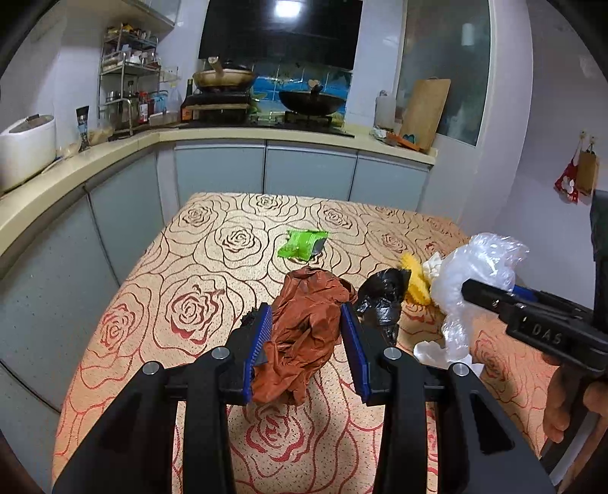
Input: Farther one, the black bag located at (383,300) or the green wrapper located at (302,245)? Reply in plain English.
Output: My answer is the green wrapper.
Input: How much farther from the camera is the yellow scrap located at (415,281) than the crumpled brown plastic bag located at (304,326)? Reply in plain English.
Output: 15.2 cm behind.
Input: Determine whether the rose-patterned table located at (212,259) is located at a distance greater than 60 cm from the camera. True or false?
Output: False
